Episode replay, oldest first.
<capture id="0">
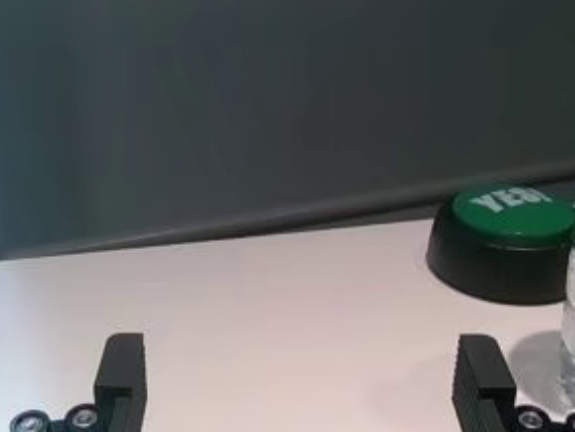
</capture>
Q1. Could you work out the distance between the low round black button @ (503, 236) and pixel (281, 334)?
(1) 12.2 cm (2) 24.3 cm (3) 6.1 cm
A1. 1

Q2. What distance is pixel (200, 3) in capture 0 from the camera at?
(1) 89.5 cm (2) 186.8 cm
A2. 1

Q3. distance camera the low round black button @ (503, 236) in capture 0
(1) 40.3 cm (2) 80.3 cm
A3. 1

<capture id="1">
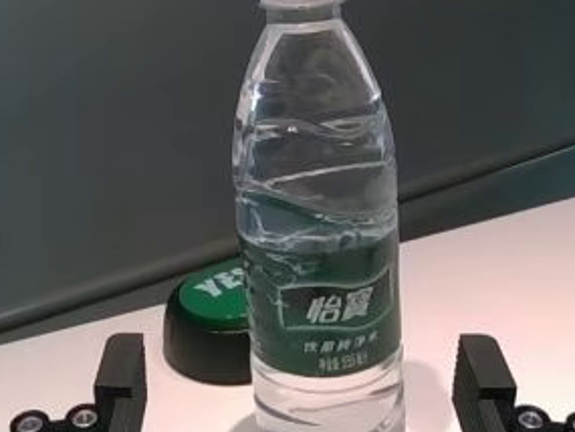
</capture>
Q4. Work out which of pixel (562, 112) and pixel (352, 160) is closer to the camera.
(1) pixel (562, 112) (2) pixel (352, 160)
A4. 2

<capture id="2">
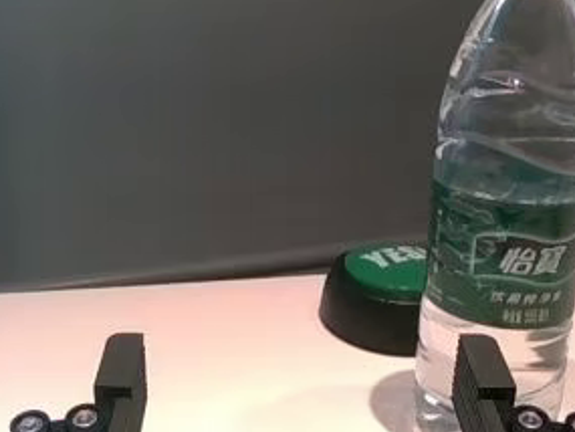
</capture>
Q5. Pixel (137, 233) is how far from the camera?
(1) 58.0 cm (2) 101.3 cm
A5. 2

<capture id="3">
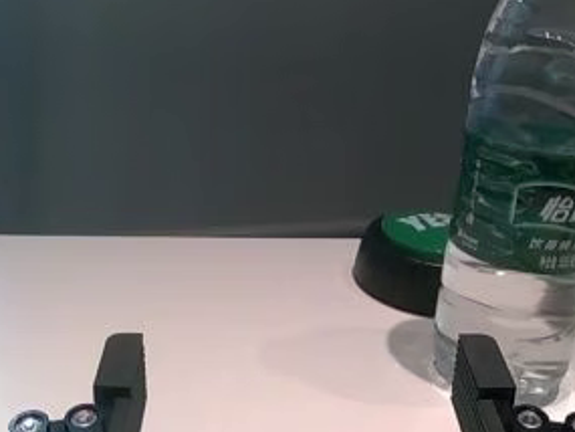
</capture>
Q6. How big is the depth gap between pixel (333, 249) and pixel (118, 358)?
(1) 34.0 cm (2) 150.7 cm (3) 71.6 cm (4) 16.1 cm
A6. 1

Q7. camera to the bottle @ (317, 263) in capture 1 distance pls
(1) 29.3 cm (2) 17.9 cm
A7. 1

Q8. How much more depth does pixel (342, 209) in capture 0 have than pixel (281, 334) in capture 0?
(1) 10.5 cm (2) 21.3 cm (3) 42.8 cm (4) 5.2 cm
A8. 3

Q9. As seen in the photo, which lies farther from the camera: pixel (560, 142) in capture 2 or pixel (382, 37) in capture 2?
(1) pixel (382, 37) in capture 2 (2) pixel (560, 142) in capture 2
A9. 1

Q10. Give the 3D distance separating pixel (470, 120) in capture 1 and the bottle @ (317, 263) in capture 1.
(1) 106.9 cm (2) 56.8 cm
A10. 1

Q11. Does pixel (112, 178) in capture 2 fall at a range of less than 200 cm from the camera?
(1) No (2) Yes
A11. 2

